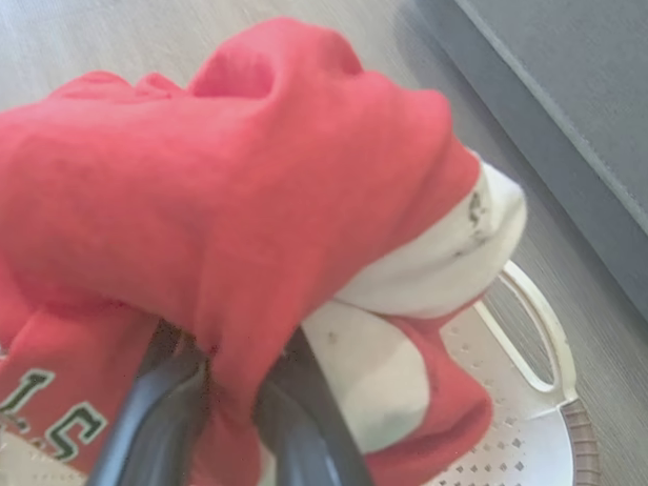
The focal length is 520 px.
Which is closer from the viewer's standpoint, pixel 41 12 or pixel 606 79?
pixel 606 79

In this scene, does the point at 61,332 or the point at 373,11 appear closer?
the point at 61,332

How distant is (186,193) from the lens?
0.072 m

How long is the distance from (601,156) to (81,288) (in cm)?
42.4

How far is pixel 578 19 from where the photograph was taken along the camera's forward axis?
15.49 inches

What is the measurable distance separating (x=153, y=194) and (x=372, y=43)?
1.893 feet

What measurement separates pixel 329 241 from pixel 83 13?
0.584m

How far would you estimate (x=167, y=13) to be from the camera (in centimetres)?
55.7

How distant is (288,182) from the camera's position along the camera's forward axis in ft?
0.251

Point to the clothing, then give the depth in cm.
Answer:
(208, 202), 7.2 cm

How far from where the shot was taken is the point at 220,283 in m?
0.074

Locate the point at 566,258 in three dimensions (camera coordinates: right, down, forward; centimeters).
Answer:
(22.9, 1.4, 53.2)

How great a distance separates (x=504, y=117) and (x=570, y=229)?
0.431ft

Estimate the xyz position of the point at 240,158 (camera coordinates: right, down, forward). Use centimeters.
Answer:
(-1.2, -1.2, 7.3)

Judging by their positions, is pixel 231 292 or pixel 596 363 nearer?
pixel 231 292

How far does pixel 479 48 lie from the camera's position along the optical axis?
0.493 metres

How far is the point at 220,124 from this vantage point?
3.05 inches

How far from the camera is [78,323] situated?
8.8 cm

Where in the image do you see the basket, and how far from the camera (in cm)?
(574,464), 28.9 cm
